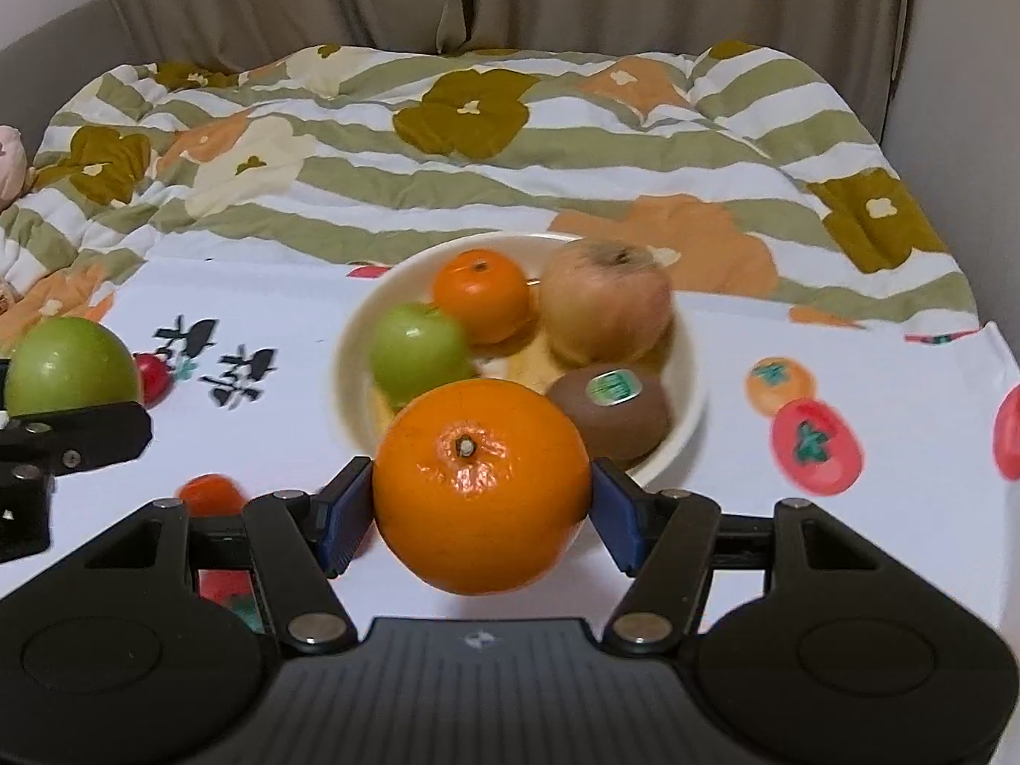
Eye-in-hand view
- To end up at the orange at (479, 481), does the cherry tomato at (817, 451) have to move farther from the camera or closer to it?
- closer
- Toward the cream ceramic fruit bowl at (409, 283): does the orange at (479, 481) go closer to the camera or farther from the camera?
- farther
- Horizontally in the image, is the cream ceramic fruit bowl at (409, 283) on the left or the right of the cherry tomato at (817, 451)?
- left
